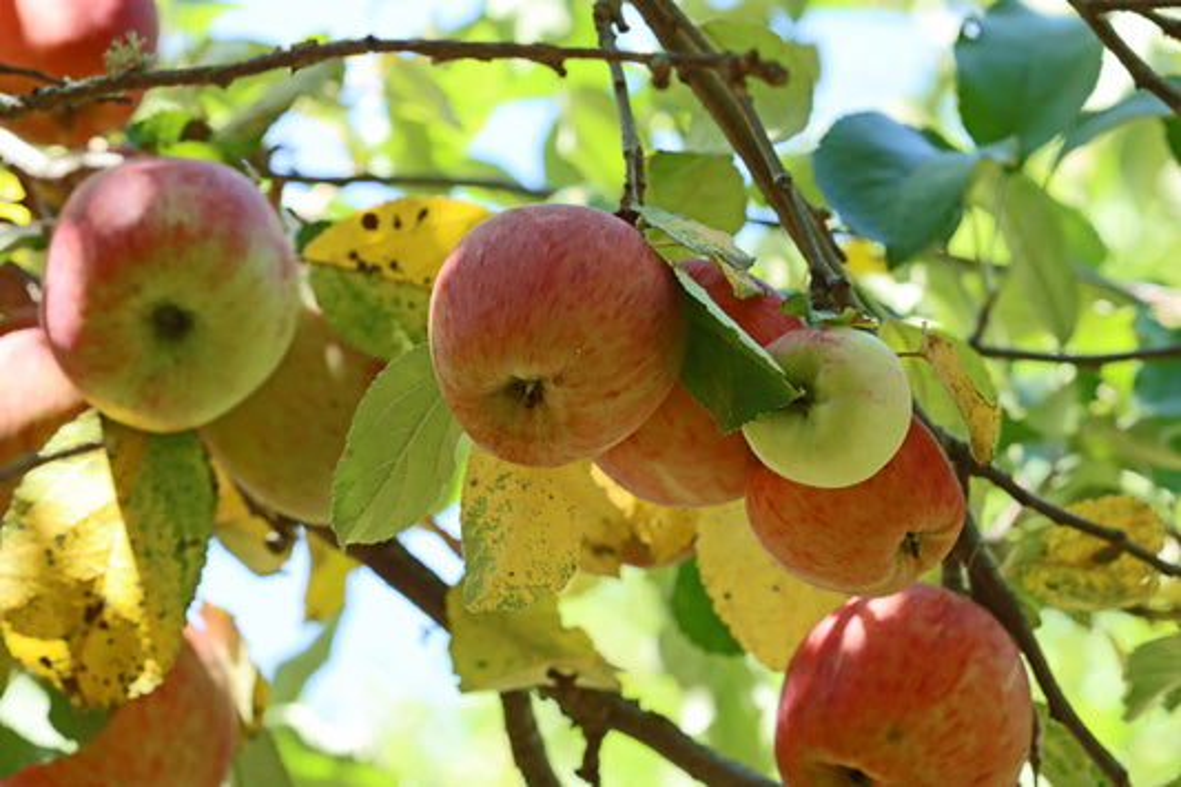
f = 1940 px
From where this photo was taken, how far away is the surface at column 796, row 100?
Close to 62.2 cm.

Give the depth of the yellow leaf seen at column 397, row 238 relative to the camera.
It's roughly 58.0 cm from the lens.

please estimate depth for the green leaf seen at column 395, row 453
Maybe 49.4 cm.

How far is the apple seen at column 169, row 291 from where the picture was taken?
53.9 cm, roughly.

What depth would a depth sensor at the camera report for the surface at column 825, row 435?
Estimated at 43.9 cm.

